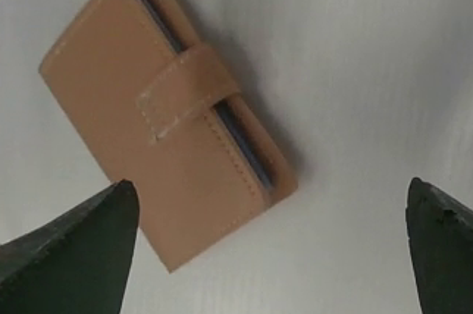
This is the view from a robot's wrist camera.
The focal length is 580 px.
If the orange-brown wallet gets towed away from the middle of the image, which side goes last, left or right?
right

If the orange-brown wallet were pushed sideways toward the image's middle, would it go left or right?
right

